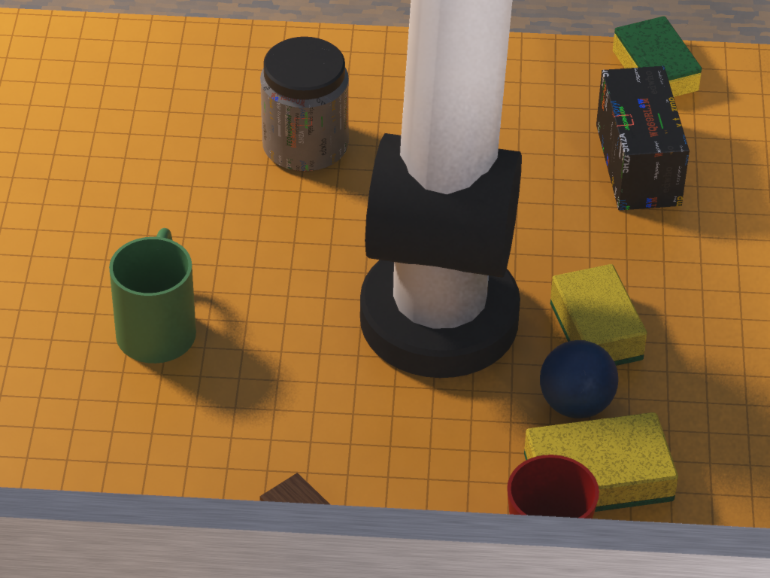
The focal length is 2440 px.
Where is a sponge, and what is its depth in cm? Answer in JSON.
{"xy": [599, 312], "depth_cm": 212.3}
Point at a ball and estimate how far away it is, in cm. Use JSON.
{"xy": [579, 378], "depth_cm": 203.9}
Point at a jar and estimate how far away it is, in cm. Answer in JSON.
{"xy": [304, 104], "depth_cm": 222.8}
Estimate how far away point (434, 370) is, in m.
2.105
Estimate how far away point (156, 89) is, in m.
2.371
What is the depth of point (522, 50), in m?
2.419
